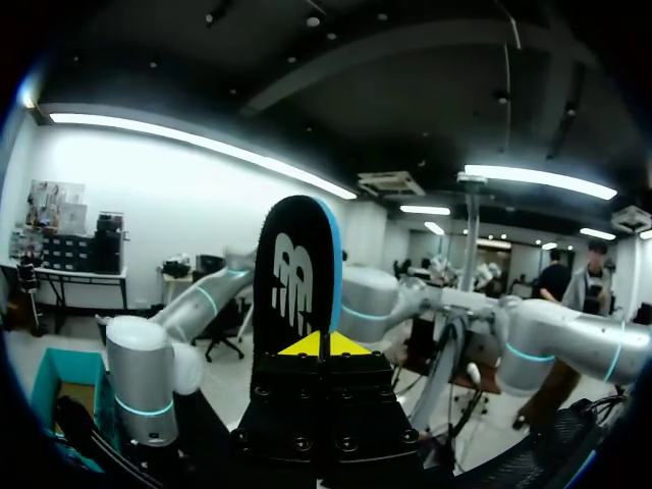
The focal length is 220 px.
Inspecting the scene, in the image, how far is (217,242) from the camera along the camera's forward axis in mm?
2936

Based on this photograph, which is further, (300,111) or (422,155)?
(422,155)

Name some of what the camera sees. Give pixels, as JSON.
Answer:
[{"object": "blue insole", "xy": [299, 275]}]

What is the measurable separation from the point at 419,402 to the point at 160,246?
10.309ft

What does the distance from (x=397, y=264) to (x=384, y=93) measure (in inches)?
212.35

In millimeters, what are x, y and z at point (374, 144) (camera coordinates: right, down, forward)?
(854, -1968, 3563)

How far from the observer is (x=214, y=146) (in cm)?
228.2

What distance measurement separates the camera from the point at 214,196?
2820mm

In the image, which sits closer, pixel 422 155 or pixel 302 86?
pixel 302 86

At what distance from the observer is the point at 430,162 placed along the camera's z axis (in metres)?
3.66

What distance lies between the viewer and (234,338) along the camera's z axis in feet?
7.80

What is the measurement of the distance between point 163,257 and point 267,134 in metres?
2.39

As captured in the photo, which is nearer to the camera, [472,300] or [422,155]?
[472,300]

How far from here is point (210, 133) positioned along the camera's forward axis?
2.21m

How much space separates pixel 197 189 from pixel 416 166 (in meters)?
3.51

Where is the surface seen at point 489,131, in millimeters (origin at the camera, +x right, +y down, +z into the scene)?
(2329, -1717, 2089)

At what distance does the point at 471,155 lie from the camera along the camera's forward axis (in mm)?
2900

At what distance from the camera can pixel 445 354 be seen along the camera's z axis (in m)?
0.67
